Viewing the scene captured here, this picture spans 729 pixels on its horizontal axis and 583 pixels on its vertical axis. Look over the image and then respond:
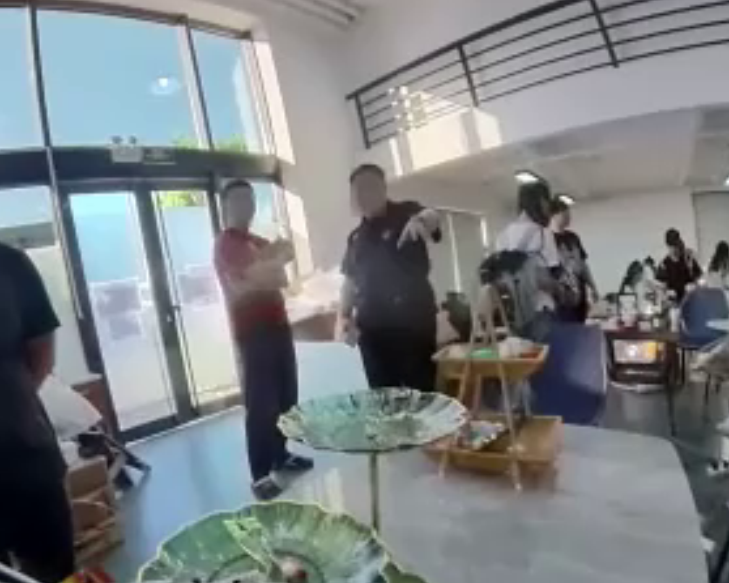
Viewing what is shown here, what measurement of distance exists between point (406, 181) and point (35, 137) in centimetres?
405.5

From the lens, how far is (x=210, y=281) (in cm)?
366.1

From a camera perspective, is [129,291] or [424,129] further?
[424,129]

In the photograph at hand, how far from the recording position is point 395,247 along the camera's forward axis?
204.4 centimetres

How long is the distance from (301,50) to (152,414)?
4539 mm

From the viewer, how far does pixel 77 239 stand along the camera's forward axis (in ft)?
8.699

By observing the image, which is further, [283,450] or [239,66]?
[239,66]

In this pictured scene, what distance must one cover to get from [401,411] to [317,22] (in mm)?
5804

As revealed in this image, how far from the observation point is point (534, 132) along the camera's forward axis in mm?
4035

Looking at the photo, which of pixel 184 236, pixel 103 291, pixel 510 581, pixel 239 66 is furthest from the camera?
pixel 239 66

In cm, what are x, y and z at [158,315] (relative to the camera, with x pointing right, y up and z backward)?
(-178.8, -15.5, -316.3)

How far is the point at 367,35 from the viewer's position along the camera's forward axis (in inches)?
196.05

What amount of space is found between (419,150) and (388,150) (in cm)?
40.1

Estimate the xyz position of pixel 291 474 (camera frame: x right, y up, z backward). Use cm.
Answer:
(-40.9, -113.0, -226.5)

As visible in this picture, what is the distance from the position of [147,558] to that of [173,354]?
2131mm

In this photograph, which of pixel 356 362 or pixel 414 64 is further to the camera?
pixel 414 64

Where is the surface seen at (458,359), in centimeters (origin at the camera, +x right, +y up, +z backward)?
(17.6, -12.0, -75.5)

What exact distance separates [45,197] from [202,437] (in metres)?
2.426

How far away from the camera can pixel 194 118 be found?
12.178 ft

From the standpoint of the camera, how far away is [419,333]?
212.4cm

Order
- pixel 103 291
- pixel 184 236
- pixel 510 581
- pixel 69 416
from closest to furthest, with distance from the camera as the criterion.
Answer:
1. pixel 510 581
2. pixel 69 416
3. pixel 103 291
4. pixel 184 236

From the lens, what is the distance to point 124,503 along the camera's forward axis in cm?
186.8

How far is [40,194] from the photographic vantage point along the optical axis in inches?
95.90
